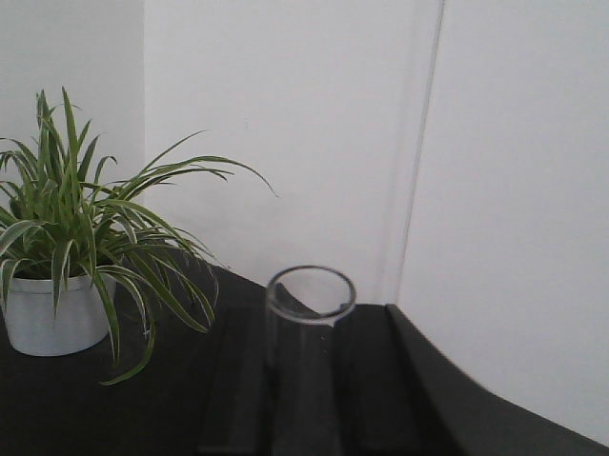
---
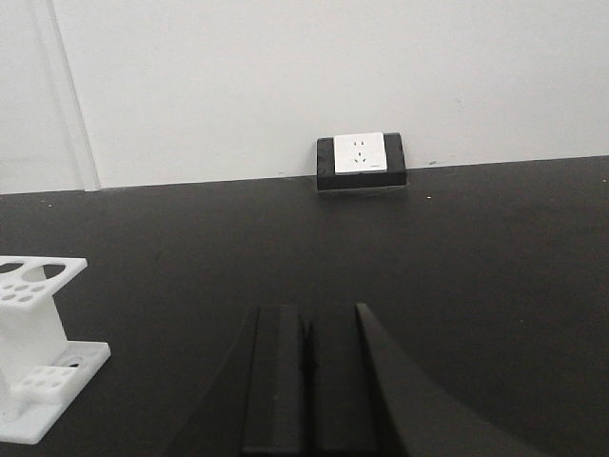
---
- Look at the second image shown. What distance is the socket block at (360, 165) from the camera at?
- 76.1 centimeters
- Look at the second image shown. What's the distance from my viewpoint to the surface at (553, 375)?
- 34.8 centimeters
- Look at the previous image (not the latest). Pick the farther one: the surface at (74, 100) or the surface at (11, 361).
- the surface at (74, 100)
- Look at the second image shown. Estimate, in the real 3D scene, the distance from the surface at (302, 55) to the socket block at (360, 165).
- 21.2 centimeters
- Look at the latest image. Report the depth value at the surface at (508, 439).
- 6.5 centimeters
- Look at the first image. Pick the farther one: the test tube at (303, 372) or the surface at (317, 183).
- the surface at (317, 183)
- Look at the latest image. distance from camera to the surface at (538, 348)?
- 37.6 centimeters
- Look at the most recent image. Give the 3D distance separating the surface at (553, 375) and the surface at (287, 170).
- 59.9 centimeters
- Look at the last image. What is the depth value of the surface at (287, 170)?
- 87.0 centimeters
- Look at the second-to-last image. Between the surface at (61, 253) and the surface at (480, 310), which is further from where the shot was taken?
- the surface at (480, 310)
